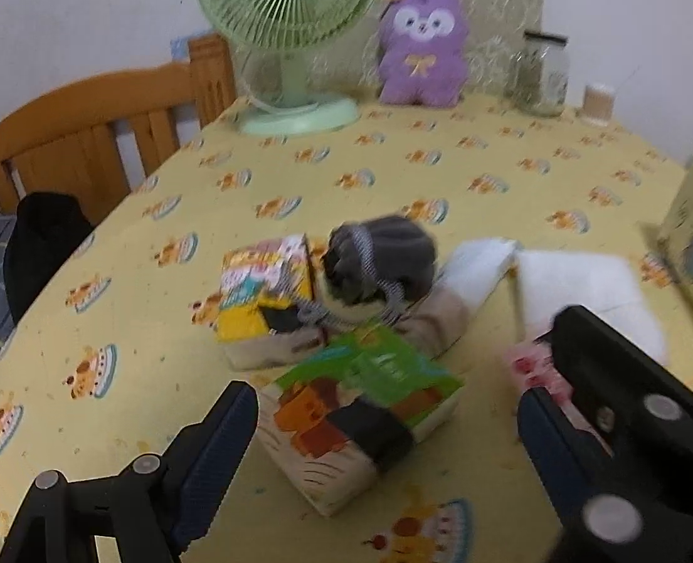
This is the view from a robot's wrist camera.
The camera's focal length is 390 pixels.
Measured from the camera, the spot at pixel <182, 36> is 57.6 cm away.
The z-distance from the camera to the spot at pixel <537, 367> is 14.7 cm.
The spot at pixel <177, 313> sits 21.7 cm from the camera.
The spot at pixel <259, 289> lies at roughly 18.8 cm from the camera.
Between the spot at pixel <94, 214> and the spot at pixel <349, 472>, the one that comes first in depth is the spot at pixel <349, 472>.
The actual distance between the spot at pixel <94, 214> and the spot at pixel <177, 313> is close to 80.9 cm.
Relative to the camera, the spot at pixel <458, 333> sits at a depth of 18.4 cm.
